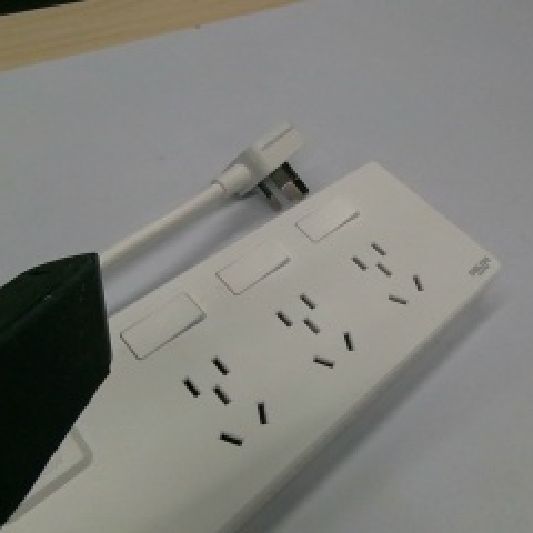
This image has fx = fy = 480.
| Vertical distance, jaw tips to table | 10 cm |
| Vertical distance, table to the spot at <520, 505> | 0 cm |
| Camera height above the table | 19 cm |
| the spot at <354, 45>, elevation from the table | 0 cm |
